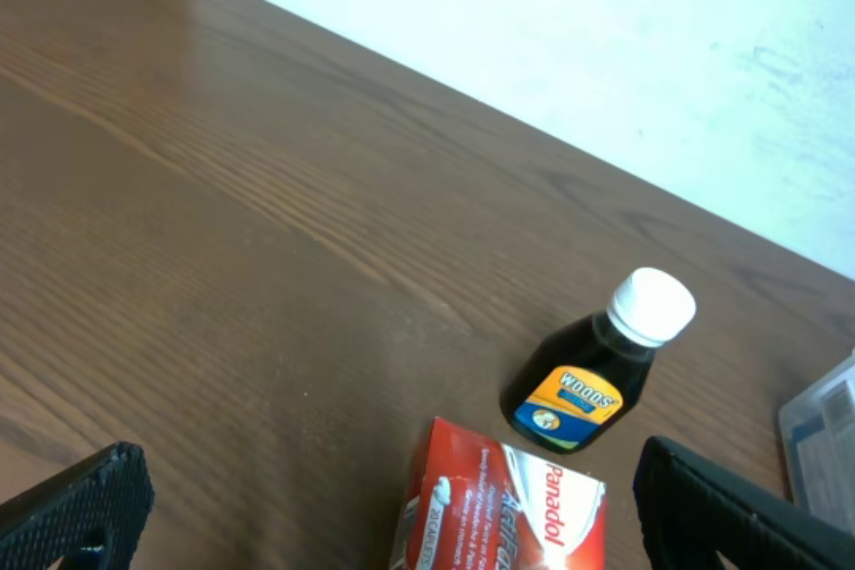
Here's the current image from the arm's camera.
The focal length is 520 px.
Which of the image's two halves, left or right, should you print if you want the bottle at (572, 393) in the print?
right
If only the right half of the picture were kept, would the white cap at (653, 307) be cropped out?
no
